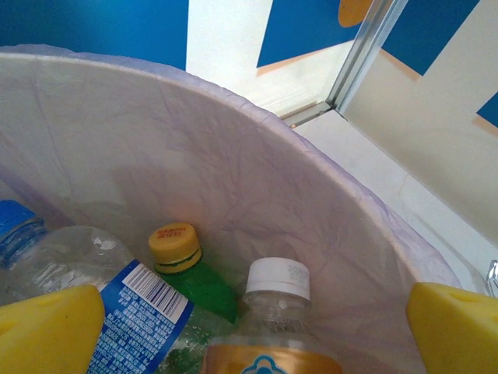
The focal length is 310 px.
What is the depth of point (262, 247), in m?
0.161
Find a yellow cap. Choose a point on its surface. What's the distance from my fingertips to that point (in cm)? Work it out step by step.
Where the fingertips would meet: pixel (254, 300), depth: about 9.4 cm
Yellow cap: pixel (175, 245), depth: about 18.8 cm
Forward = object depth - fingertip depth = 18.8 - 9.4 = 9.4 cm
Right of the fingertips: about -4.7 cm
Down from the fingertips: about 0.2 cm
Distance = sqrt(forward^2 + right^2 + down^2) = sqrt(9.4^2 + (-4.7)^2 + 0.2^2) = 10.5 cm
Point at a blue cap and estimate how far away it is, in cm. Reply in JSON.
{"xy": [14, 226], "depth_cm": 14.9}
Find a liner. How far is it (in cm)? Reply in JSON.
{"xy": [195, 156], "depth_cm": 15.0}
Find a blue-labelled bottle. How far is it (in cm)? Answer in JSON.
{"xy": [136, 312], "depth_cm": 13.7}
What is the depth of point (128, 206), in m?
0.192
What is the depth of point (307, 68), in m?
0.545
